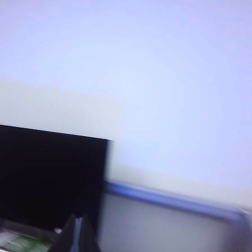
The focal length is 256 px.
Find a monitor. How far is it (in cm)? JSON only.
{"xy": [34, 175], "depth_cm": 83.0}
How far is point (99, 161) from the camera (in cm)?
76.4
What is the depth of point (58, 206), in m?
0.80
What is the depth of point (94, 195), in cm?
76.6
